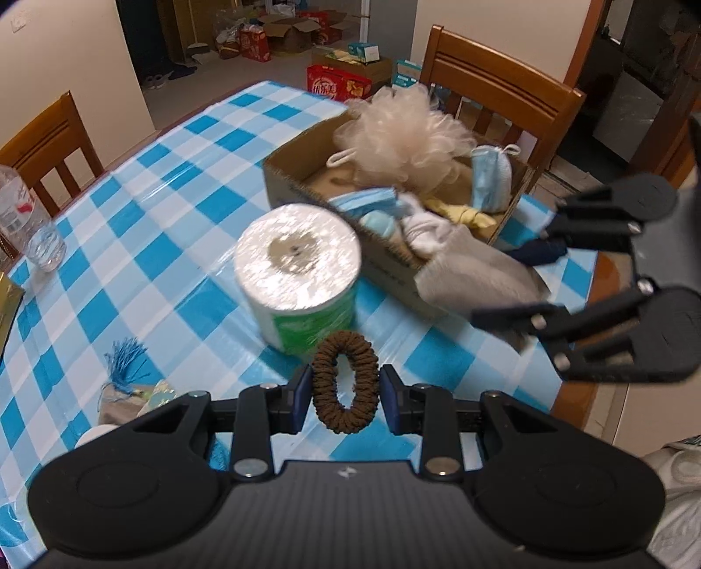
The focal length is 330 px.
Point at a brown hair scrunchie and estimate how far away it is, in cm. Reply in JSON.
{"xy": [341, 419], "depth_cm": 14.7}
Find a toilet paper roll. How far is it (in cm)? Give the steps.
Pixel: (298, 258)
Endpoints: (247, 300), (360, 249)
Span in pixels = sqrt((360 - 247)^2 + (300 - 249)^2) = 124 px
Physical span: about 9.3 cm
Distance from the camera = focal length * physical span / span in pixels = 330 * 9.3 / 124 = 24.8 cm
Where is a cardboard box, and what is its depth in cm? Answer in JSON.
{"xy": [339, 86], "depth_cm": 157.4}
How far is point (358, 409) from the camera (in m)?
0.146
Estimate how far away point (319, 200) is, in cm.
30.9
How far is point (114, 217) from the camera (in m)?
0.397
